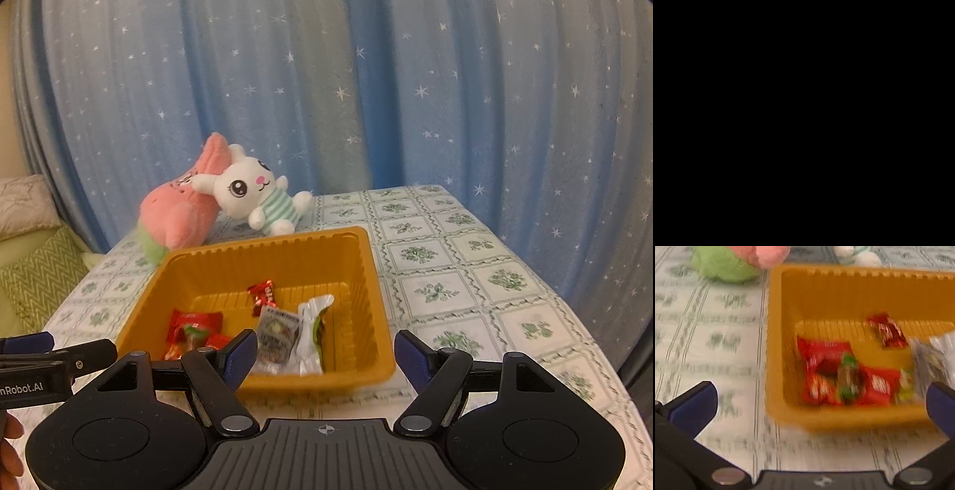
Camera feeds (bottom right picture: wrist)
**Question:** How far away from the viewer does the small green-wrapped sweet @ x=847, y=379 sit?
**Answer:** It's 0.293 m away.

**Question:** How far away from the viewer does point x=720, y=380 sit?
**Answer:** It's 0.317 m away.

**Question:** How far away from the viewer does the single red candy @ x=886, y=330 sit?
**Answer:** It's 0.365 m away.

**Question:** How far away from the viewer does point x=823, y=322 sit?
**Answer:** It's 0.389 m away.

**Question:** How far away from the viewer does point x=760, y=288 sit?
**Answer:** It's 0.442 m away.

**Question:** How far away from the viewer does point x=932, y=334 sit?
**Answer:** It's 0.387 m away.

